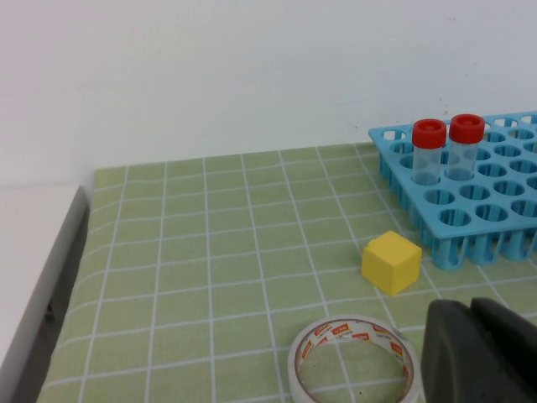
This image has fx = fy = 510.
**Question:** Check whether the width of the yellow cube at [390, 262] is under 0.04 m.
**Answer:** No

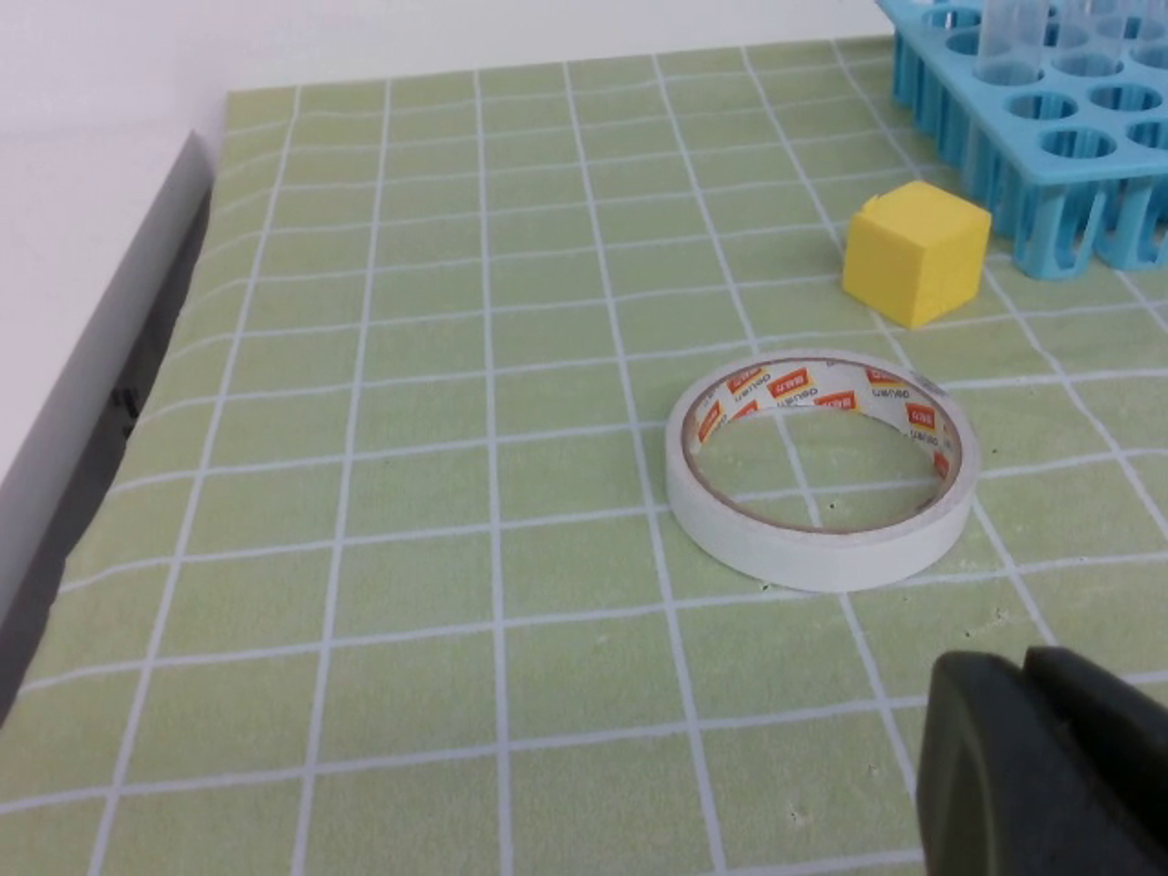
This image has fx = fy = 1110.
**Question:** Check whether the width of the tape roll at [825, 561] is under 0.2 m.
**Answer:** Yes

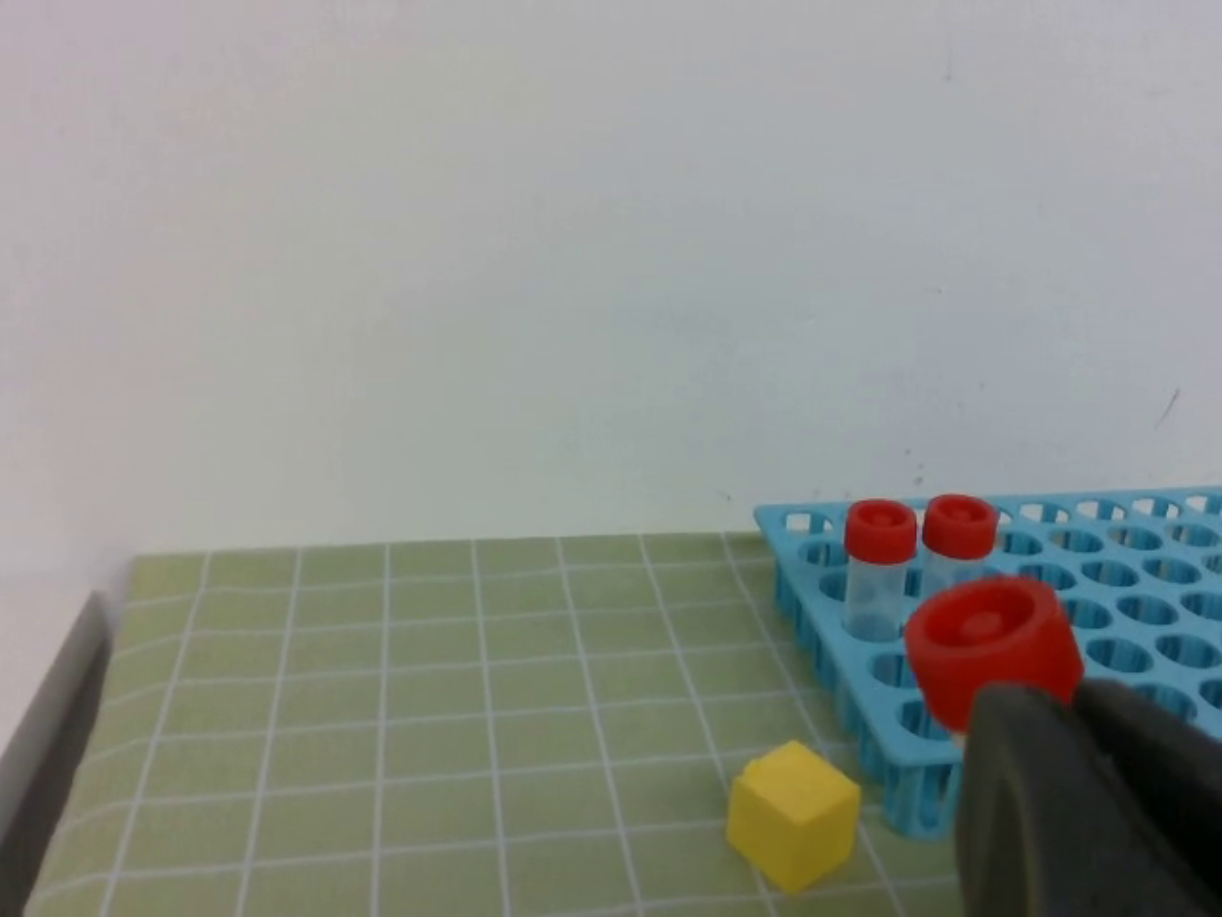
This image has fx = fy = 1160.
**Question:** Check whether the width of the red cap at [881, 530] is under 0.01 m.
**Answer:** No

